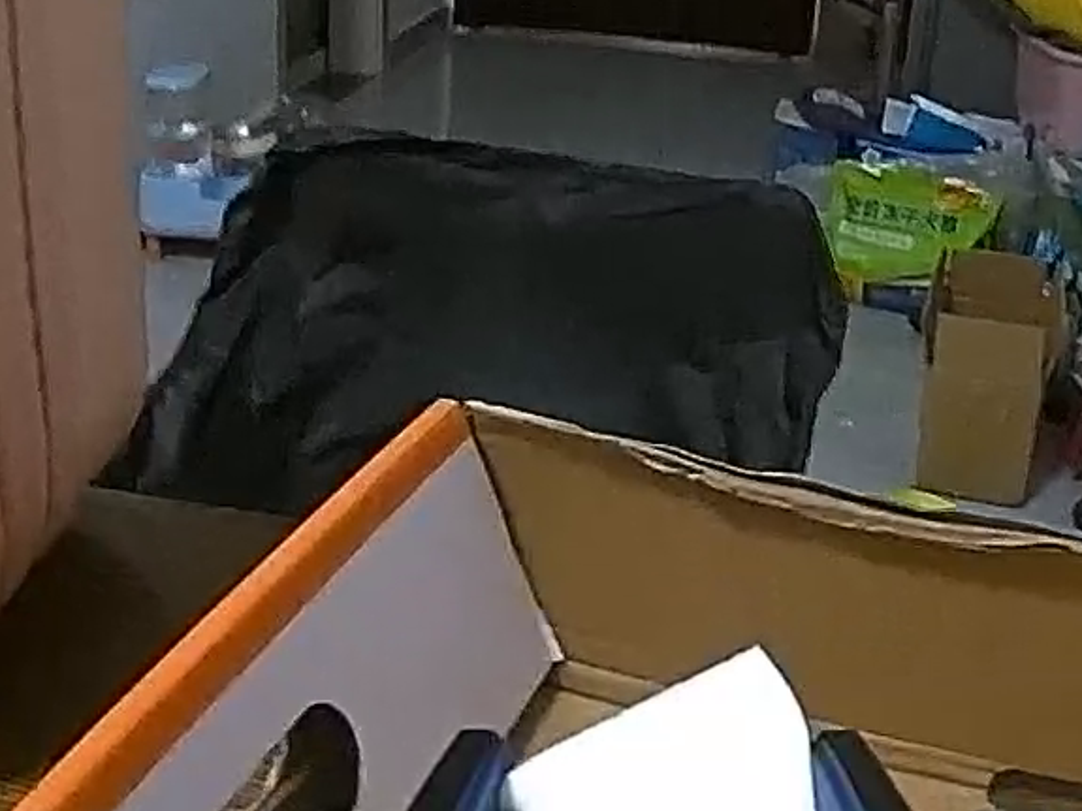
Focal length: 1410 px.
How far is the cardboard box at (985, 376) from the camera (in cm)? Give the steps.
Real span ≈ 17.3 cm
Edges: (924, 370), (1048, 384)
Span in the image = √((1048 - 924)² + (384 - 370)²) = 125 px
Distance = focal length · real span / span in the image = 1410 · 17.3 / 125 = 195.1 cm
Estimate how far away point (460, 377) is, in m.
1.089
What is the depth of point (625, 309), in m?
1.042
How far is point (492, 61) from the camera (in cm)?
417.3
